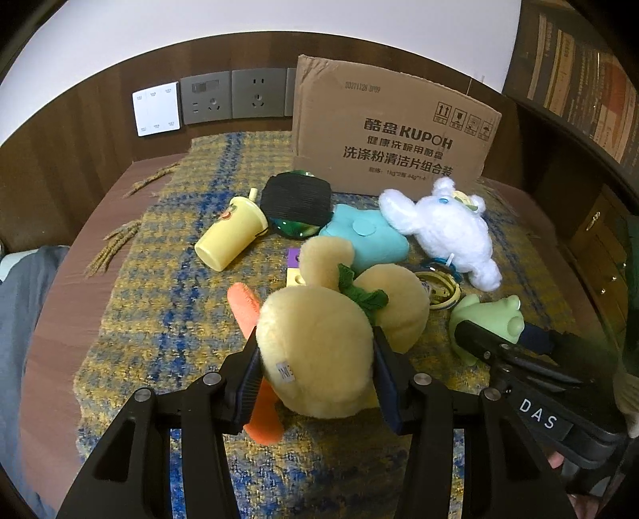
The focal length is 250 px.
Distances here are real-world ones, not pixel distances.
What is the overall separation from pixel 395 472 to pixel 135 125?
1.800 feet

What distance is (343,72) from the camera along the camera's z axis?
0.164m

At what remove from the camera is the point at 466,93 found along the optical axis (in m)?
0.304

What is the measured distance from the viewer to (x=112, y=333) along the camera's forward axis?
136mm

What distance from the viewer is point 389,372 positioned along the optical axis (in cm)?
7.7

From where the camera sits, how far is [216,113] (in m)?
0.311

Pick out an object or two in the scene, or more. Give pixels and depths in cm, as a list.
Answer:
- plaid blanket (167, 303): 16.2 cm
- yellow duck plush (319, 351): 8.5 cm

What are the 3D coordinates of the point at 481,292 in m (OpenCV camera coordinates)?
(0.158, 0.021, 0.199)

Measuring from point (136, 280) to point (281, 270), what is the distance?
0.129 metres

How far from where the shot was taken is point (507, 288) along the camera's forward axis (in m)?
0.210

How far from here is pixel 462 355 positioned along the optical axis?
0.152m

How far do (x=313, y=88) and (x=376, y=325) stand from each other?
0.201 m

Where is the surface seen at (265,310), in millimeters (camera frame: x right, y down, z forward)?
(-21, 16, 96)

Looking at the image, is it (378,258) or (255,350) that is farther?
(378,258)

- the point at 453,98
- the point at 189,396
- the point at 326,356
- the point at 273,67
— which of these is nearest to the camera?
the point at 189,396

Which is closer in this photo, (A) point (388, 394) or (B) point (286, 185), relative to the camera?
(A) point (388, 394)

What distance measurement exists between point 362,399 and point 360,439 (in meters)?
0.061

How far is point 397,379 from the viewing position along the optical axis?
0.239ft
